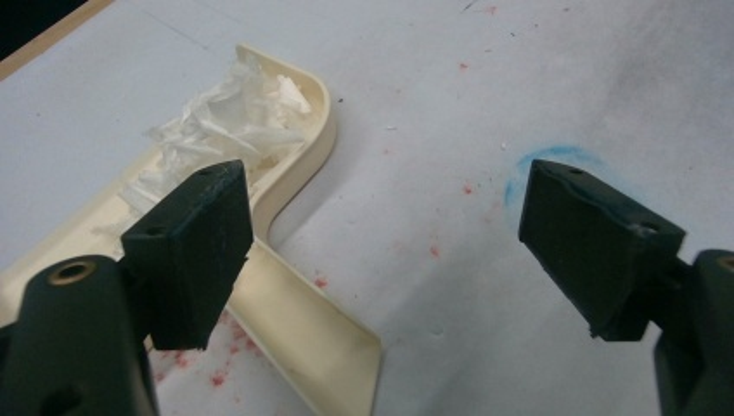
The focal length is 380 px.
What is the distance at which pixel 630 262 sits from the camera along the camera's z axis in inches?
2.68

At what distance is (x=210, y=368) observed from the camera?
140mm

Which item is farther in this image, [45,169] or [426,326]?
[45,169]

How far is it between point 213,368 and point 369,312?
6.2 centimetres

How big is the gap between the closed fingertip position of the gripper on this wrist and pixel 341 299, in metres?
0.05

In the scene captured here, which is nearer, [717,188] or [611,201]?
[611,201]

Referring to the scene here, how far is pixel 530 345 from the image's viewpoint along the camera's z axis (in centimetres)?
11.9

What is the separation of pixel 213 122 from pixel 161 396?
10.7 centimetres

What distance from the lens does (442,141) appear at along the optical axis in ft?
0.54

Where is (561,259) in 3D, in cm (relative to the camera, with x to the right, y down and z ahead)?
(4.5, 1.2, 8.8)

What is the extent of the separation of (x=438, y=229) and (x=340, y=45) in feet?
0.43

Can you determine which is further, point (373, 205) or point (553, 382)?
point (373, 205)

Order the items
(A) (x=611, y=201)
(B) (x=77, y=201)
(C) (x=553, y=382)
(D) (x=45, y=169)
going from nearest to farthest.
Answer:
(A) (x=611, y=201)
(C) (x=553, y=382)
(B) (x=77, y=201)
(D) (x=45, y=169)

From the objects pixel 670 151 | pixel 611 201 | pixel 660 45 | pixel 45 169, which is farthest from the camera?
pixel 45 169

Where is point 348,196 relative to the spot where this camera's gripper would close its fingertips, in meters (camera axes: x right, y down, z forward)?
(-0.013, 0.000, 0.056)

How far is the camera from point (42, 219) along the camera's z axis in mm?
206

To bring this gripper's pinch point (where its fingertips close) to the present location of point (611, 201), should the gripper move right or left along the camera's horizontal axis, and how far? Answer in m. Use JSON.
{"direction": "right", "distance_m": 0.045}

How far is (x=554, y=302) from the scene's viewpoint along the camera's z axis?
0.12 meters

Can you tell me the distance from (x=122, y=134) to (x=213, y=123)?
113 millimetres

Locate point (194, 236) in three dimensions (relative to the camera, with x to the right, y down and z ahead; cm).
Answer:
(-3.5, 0.6, 7.6)

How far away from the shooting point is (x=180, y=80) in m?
0.24

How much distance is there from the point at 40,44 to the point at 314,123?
0.37 metres

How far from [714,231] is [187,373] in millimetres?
190

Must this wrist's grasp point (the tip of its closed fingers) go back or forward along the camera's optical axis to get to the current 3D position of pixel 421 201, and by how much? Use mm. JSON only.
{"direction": "forward", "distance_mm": 46}

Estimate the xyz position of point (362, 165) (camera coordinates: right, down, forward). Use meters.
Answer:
(-0.002, -0.019, 0.170)

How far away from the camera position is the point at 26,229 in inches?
8.07

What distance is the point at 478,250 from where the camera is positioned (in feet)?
0.45
